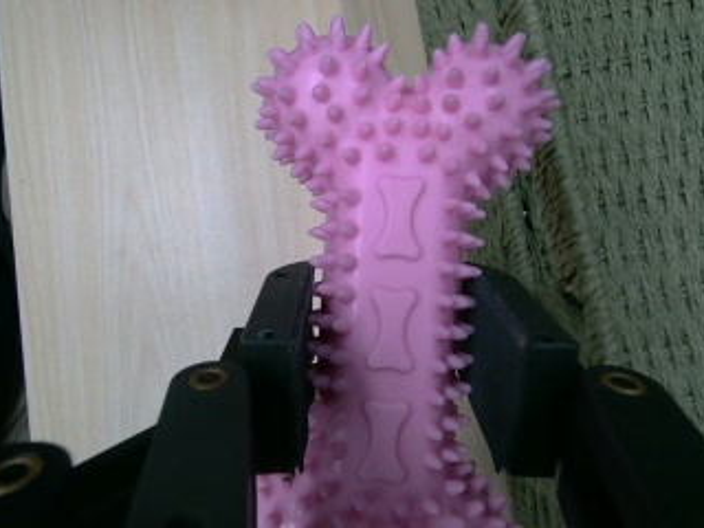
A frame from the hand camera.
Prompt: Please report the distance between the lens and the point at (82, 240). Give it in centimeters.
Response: 25.9 cm.

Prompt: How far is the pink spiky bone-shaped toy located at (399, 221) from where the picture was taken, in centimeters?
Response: 7.9 cm.

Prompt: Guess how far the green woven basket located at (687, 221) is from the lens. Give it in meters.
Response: 0.244 m.

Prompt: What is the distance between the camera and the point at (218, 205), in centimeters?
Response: 25.8 cm.

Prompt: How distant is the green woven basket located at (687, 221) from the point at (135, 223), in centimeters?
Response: 28.8 cm.

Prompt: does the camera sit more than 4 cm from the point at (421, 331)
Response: Yes.

